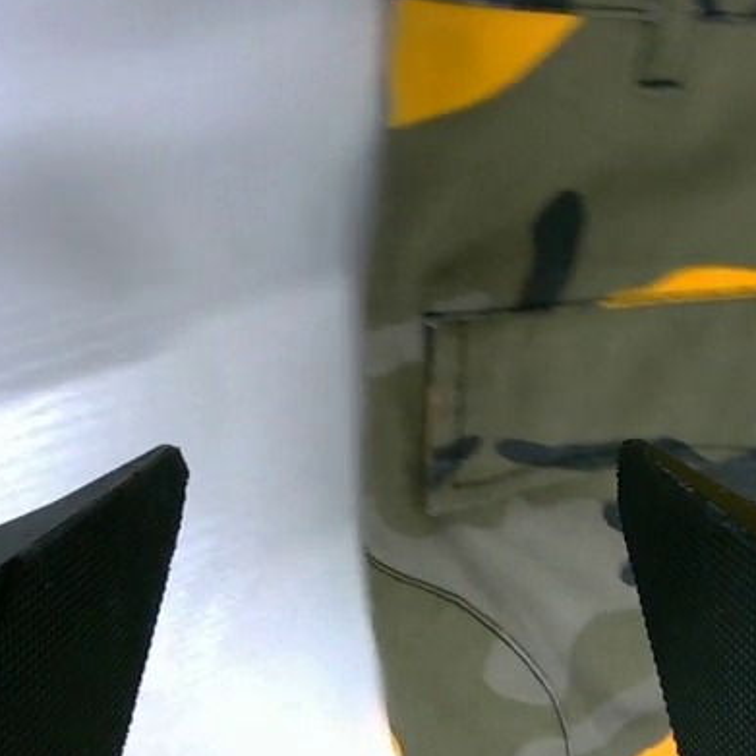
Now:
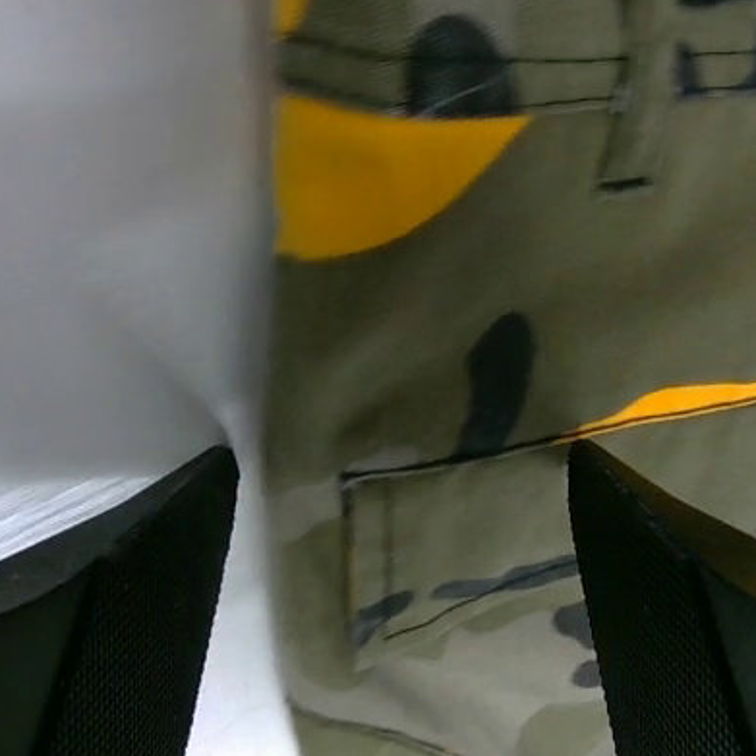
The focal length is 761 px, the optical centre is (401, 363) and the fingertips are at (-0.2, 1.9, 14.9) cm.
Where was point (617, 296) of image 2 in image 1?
[653, 182]
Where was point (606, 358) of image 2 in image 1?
[644, 235]
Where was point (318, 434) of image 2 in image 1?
[410, 275]
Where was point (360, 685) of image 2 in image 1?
[430, 536]
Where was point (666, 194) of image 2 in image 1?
[692, 97]
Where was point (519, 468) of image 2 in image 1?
[571, 326]
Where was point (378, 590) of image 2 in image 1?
[451, 429]
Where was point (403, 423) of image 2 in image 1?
[478, 271]
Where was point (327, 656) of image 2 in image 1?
[403, 495]
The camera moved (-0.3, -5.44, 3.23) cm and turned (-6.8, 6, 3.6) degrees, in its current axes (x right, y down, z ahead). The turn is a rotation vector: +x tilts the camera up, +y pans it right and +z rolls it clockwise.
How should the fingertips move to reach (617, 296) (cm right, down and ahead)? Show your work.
In image 1: (653, 182)
Lens distortion: small
Without the rotation = (653, 182) rotated by (6.8, -6, -3.6) degrees = (560, 77)
Shift in y = 77 - 296 = -219 px
Pixels from centre = 77 - 363 = -286 px
Depth = (focal length * move down - pixels from centre * move ahead) / shift = (761 * (-5.44) - (-286) * 3.23) / (-219) = (-4139.84 - (-923.78)) / (-219) = -3216.06 / (-219) = 14.7 cm
Right of the camera = (x - centre x) * depth / focal length = (617 - 401) * 14.7 / 761 = 4.2 cm
Down from the camera = (y - centre y) * depth / focal length = (296 - 363) * 14.7 / 761 = -1.3 cm
From the fingertips = (right, down, depth) - fingertips = (4.2, -1.3, 14.7) - (-0.2, 1.9, 14.9) = (4.4, -3.2, -0.2) cm
Between the fingers? no
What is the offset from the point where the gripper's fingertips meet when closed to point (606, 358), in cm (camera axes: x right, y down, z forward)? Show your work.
In image 1: (644, 235)
Lens distortion: small
Without the rotation = (644, 235) rotated by (6.8, -6, -3.6) degrees = (553, 132)
Shift in y = 132 - 358 = -226 px
Pixels from centre = 132 - 363 = -231 px
Depth = (focal length * move down - pixels from centre * move ahead) / shift = (761 * (-5.44) - (-231) * 3.23) / (-226) = (-4139.84 - (-746.13)) / (-226) = -3393.71 / (-226) = 15.0 cm
Right of the camera = (x - centre x) * depth / focal length = (606 - 401) * 15.0 / 761 = 4.0 cm
Down from the camera = (y - centre y) * depth / focal length = (358 - 363) * 15.0 / 761 = -0.1 cm
From the fingertips = (right, down, depth) - fingertips = (4.0, -0.1, 15.0) - (-0.2, 1.9, 14.9) = (4.2, -2.0, 0.1) cm
Between the fingers? no
